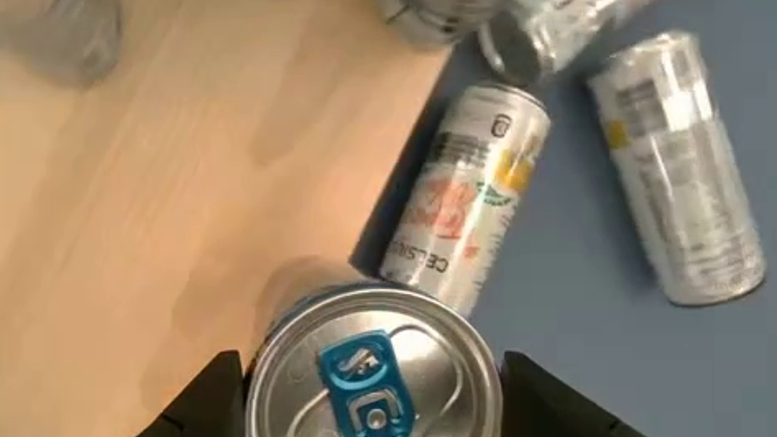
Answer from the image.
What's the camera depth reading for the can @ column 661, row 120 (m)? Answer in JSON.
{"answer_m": 0.286}

